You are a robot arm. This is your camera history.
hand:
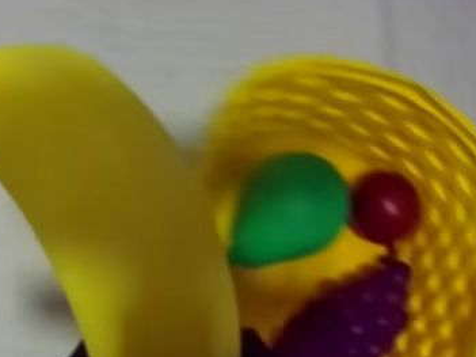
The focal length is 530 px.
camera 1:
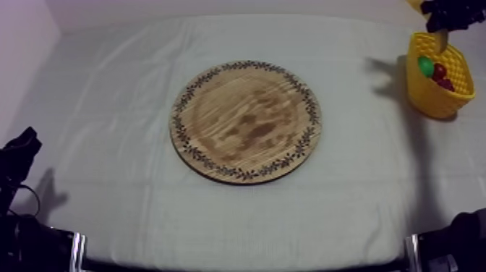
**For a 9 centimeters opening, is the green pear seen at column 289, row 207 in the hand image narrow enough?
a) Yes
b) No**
a) Yes

